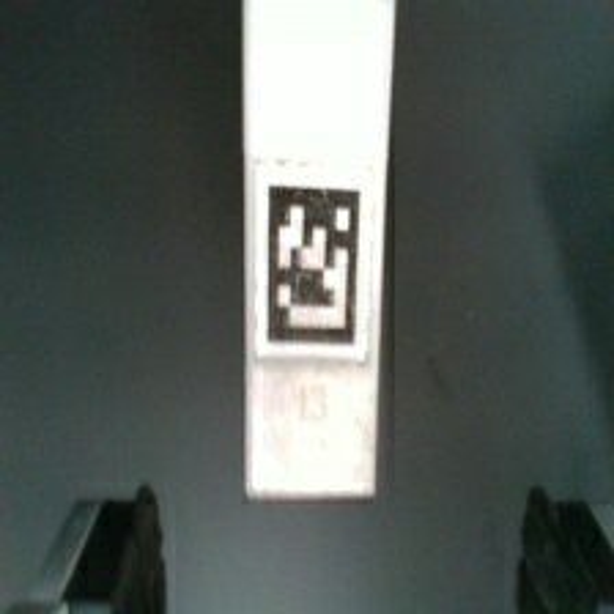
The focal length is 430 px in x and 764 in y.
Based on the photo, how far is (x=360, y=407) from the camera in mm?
97

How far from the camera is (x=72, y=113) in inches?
4.53

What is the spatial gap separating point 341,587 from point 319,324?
6.6cm

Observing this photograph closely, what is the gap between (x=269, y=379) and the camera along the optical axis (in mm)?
96

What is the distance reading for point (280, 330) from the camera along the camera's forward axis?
9.4 cm

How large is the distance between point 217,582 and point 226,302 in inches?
2.03

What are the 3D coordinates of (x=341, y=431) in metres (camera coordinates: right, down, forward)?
(0.007, 0.016, 0.097)

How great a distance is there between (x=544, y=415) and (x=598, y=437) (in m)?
0.018

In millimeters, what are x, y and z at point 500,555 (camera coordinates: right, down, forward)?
(60, 45, 138)

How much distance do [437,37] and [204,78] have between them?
2.44 inches

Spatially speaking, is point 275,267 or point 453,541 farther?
point 453,541

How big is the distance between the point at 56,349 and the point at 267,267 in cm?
7.2

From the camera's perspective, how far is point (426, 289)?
4.92 inches

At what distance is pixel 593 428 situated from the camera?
13.3 cm

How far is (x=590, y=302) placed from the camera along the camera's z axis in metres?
0.127

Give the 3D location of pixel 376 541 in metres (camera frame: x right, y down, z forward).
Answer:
(0.021, 0.042, 0.137)

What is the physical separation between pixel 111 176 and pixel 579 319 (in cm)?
13.5

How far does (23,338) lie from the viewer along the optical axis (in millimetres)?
123

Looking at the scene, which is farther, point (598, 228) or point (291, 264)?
point (598, 228)

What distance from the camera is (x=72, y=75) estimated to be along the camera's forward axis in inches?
4.47

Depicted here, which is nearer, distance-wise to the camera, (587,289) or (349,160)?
(349,160)
